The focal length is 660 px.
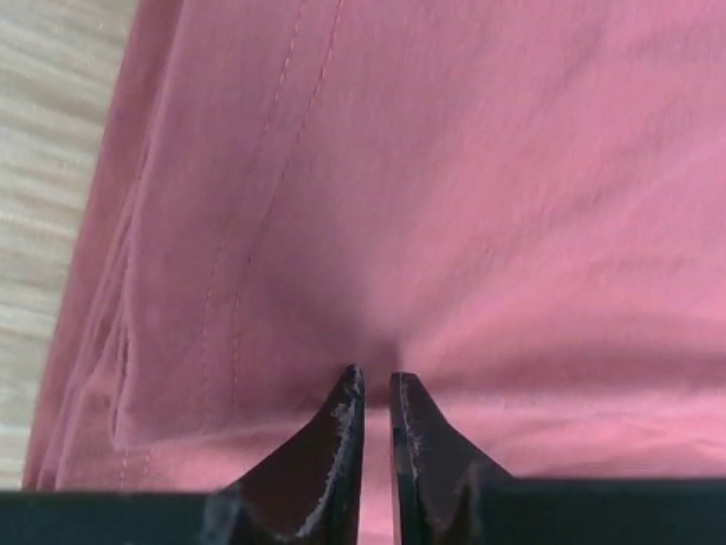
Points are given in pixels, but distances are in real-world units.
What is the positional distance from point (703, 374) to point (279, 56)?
0.488ft

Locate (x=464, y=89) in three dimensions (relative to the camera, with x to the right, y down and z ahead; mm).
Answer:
(21, -38, 139)

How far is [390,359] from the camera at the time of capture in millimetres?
159

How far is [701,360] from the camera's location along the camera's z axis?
0.187 m

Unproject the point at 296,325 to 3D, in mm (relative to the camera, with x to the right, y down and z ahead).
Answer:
(-15, 12, 150)

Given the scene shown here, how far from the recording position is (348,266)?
0.146 metres

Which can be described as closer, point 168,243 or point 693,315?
point 168,243

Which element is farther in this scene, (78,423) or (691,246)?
(691,246)

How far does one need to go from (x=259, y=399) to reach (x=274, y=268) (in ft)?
0.106

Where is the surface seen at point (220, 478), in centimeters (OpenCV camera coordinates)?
(-3.5, 5.1, 16.1)

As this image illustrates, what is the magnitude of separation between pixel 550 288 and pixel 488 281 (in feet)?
0.059

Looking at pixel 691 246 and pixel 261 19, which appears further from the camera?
pixel 691 246

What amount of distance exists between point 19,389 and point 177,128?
0.064 meters

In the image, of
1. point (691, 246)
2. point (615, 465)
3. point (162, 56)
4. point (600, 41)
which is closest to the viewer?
point (162, 56)

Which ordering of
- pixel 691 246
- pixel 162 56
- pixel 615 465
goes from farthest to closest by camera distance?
pixel 615 465 > pixel 691 246 > pixel 162 56

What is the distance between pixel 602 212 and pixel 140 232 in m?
0.106

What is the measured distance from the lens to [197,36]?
0.122 metres

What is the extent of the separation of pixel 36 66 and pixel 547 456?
15.6cm

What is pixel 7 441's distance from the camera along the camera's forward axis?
0.467 feet

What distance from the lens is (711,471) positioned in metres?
0.210

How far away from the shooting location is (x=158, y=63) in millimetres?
122

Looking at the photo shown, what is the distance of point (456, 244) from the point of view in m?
0.152

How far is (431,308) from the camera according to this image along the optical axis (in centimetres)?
15.5
